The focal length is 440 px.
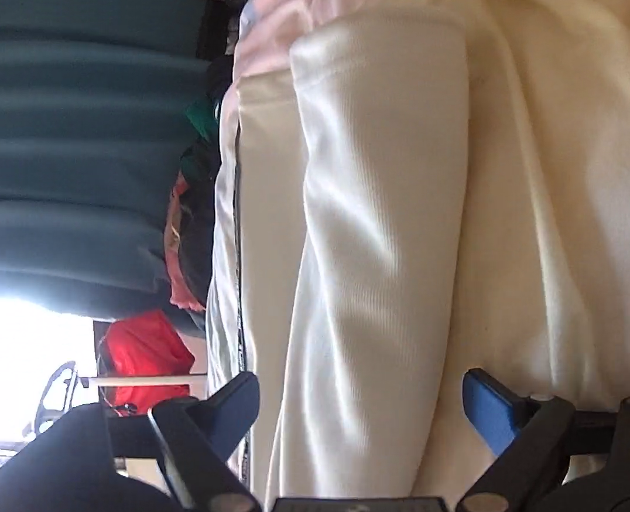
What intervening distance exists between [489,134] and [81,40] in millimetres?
1582

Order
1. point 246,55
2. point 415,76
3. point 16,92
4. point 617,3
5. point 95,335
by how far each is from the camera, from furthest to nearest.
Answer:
point 95,335
point 16,92
point 246,55
point 415,76
point 617,3

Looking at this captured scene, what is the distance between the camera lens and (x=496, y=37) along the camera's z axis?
0.139m

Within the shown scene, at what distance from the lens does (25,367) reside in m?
1.491

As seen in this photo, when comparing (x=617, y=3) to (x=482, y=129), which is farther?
(x=482, y=129)

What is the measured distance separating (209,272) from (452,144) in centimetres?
91.1

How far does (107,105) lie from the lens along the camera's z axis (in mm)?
1311

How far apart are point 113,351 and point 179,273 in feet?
1.034

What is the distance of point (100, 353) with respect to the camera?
1193mm

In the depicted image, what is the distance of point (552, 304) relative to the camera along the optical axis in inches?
4.20

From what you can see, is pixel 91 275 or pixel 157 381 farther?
pixel 91 275

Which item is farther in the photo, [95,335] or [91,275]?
[95,335]

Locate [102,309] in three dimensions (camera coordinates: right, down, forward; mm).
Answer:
(-745, 174, 1384)

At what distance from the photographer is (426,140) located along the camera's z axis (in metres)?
0.139

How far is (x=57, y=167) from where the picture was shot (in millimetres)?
1287

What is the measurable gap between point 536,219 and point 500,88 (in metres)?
0.052

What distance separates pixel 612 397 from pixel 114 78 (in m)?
1.575

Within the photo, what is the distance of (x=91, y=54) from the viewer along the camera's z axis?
1239mm

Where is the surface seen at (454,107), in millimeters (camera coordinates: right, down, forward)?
(46, -51, 137)

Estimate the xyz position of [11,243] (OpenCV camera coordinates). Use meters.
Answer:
(-1.059, -0.054, 1.245)

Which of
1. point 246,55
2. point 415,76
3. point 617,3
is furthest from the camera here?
point 246,55

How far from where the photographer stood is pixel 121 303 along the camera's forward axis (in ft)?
4.587

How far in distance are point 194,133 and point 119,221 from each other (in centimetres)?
39.2
